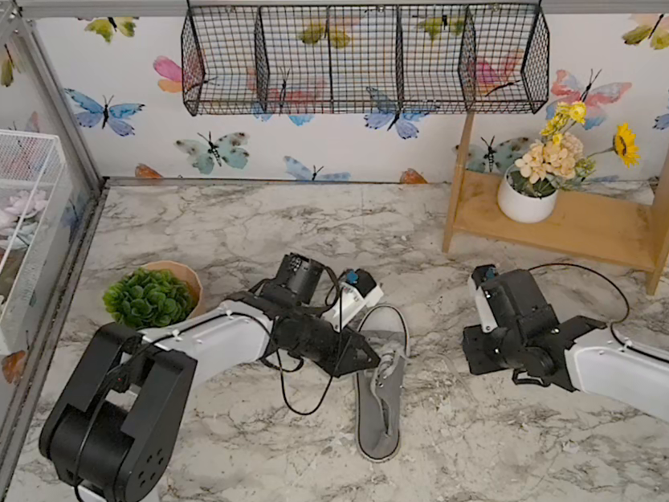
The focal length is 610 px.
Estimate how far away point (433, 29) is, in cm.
96.9
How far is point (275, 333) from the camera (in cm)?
71.7
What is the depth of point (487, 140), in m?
1.19
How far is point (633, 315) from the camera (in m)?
1.04
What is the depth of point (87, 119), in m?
1.16
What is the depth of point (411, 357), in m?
0.97
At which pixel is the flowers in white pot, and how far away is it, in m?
(530, 189), 1.021 m
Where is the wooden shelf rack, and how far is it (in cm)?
(637, 227), 106.5 cm
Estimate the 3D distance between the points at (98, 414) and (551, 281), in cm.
81.1
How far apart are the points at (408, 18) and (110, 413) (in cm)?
72.8
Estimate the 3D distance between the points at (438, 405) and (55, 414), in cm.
58.3
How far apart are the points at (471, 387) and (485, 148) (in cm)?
48.6
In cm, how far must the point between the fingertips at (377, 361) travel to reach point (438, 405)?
12.3
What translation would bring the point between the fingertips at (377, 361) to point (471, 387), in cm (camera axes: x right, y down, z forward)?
14.9, 5.1, 4.8
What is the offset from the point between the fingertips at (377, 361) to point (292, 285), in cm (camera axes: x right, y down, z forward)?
-11.5, -12.3, -13.0
